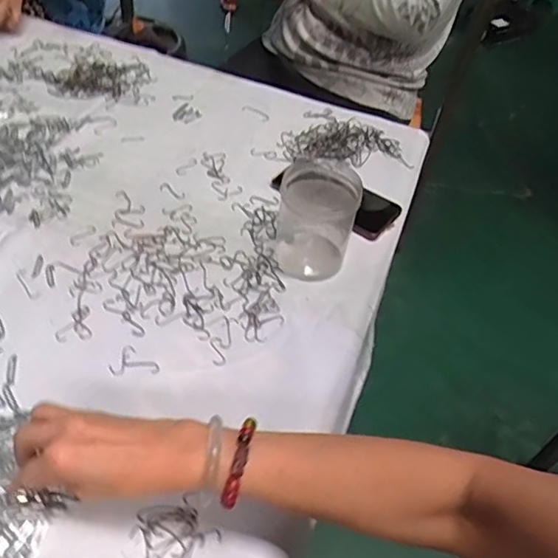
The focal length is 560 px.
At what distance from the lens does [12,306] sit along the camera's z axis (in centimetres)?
58.6

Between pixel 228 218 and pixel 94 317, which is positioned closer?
pixel 94 317

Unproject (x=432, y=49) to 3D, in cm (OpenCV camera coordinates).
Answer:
(24.8, -37.3, 90.9)

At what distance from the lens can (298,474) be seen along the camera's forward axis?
0.38m

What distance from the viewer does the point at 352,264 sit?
674 mm

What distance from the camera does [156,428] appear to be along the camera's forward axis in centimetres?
40.6

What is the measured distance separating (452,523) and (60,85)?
800mm

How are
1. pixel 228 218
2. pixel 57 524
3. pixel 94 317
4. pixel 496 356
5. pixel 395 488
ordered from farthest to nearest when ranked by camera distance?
pixel 496 356 → pixel 228 218 → pixel 94 317 → pixel 57 524 → pixel 395 488

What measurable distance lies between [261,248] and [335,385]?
199 mm

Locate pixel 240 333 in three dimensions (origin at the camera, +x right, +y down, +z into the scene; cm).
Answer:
(-4.0, 5.7, 59.4)

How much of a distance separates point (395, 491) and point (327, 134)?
582 mm

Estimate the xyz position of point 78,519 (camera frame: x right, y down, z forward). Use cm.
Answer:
(-16.2, 19.4, 45.3)

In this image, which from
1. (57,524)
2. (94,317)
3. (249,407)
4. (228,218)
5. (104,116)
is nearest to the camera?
(57,524)

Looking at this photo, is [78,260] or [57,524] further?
[78,260]

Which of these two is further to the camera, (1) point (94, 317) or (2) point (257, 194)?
(2) point (257, 194)

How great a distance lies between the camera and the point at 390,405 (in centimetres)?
153.8

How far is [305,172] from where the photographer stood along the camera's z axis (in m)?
0.66

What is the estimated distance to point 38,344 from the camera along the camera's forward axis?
22.10 inches

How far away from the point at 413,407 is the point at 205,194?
1.04 metres

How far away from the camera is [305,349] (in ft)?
1.95

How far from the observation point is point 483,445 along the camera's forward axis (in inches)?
54.44

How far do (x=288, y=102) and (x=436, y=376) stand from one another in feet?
3.04

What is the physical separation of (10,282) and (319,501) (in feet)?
1.37
